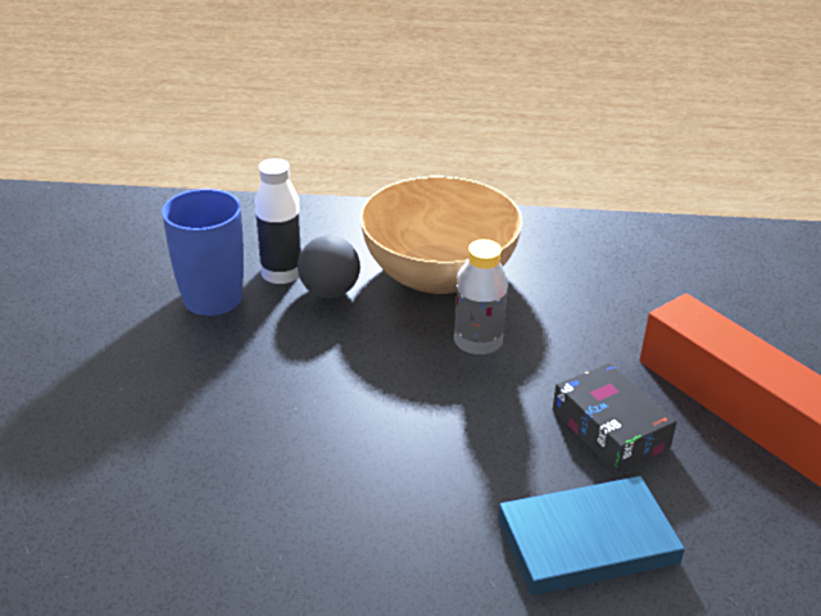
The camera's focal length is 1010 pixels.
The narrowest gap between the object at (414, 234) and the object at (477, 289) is 1.0 cm.
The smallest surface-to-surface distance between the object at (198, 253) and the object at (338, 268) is 5.6 cm.
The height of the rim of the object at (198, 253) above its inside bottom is 10.9 cm.
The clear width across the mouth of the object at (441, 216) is 16.9 cm.
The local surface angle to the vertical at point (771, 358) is 90 deg.
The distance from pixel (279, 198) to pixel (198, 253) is 10.5 cm.
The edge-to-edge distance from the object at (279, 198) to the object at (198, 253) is 2.4 cm.
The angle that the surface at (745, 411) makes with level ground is 90 deg.
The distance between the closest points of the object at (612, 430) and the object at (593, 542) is 2.3 cm.
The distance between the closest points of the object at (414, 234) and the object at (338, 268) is 1.1 cm.
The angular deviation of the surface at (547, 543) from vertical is 90 deg.
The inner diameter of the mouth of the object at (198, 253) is 7.3 cm.
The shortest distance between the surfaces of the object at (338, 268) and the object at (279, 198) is 1.1 cm.
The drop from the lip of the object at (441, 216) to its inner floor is 6.7 cm.
